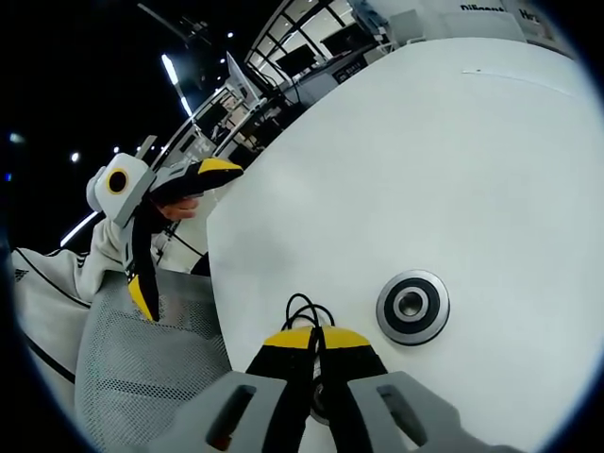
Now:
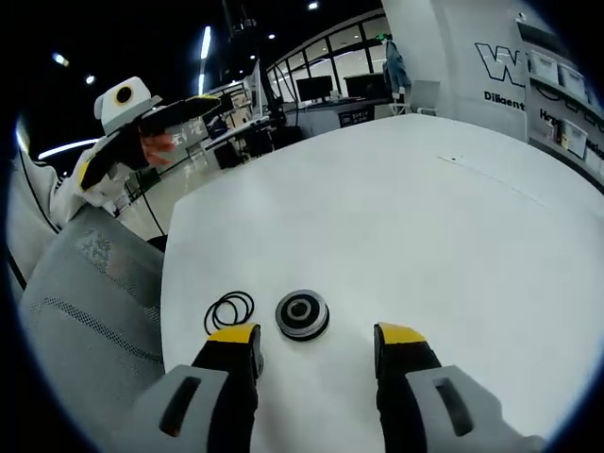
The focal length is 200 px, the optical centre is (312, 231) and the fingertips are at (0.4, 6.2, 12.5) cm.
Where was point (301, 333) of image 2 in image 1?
[421, 338]
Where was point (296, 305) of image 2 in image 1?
[405, 298]
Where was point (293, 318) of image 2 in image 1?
[405, 320]
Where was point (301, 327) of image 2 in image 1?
[420, 329]
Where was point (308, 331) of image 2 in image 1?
[430, 333]
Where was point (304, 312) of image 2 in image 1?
[420, 308]
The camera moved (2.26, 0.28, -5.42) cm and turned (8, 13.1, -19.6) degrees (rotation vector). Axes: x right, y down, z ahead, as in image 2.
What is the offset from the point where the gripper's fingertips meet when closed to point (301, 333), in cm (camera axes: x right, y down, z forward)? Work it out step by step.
Same point in image 1: (421, 338)
Lens distortion: too large to triangulate
Depth by eye ≈ 13.1 cm
Right of the camera ≈ -0.8 cm
Down from the camera ≈ 7.4 cm
Offset = (right, down, depth) - fingertips = (-0.8, 7.4, 13.1) - (0.4, 6.2, 12.5) = (-1.2, 1.2, 0.6) cm
Between the fingers? maybe
